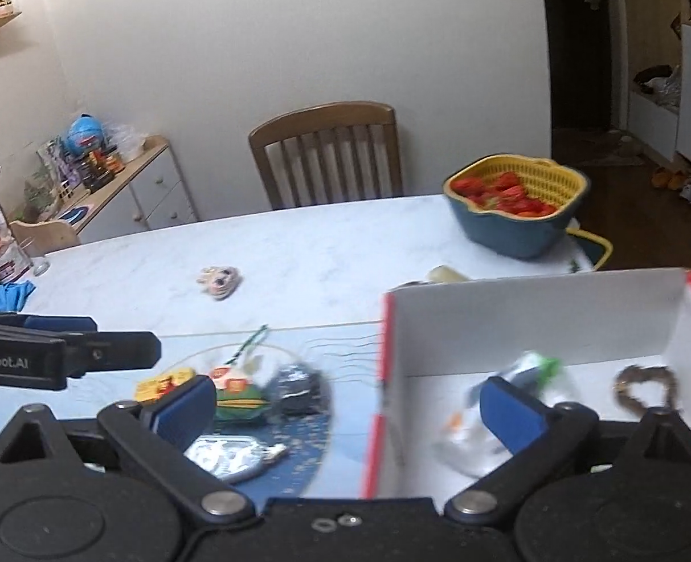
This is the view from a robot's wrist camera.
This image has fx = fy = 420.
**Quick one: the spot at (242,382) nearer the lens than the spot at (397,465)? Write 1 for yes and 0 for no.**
0

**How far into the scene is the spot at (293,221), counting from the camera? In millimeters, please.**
Approximately 715 mm

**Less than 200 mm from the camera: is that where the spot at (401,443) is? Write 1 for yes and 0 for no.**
0

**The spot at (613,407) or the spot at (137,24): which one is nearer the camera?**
The spot at (613,407)

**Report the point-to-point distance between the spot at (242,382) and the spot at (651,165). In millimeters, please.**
Approximately 2900 mm

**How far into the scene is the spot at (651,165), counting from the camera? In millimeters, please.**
Approximately 2189 mm

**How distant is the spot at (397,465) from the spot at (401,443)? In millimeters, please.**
Approximately 30 mm

